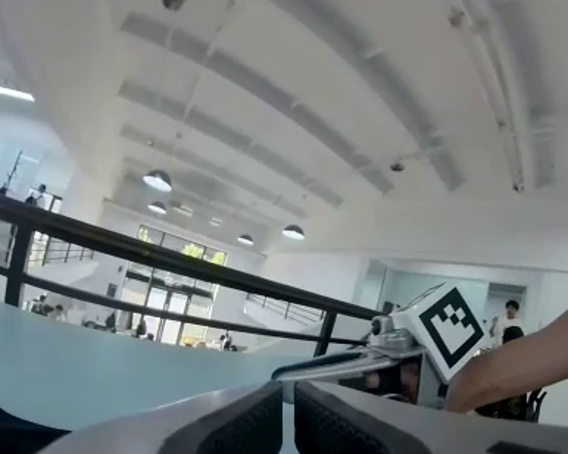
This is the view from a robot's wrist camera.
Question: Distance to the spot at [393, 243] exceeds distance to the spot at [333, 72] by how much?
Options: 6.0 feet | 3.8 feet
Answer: 6.0 feet

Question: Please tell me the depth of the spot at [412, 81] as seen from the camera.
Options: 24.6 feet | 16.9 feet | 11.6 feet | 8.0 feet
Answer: 8.0 feet

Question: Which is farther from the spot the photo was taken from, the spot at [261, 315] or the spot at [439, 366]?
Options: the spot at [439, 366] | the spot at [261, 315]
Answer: the spot at [261, 315]

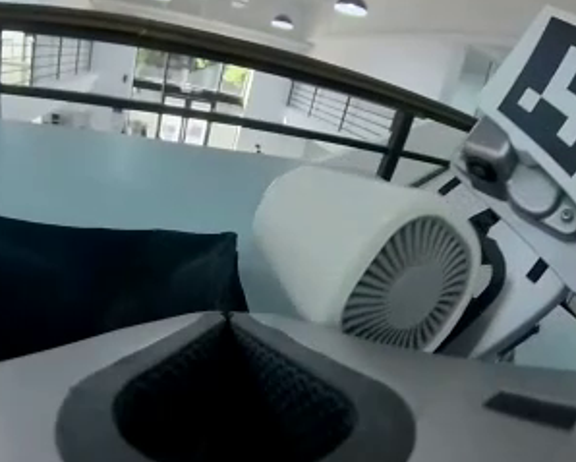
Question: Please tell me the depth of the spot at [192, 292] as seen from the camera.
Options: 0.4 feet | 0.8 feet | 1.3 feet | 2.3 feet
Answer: 0.8 feet

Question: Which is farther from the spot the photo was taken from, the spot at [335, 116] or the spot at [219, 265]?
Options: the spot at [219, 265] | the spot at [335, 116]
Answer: the spot at [335, 116]

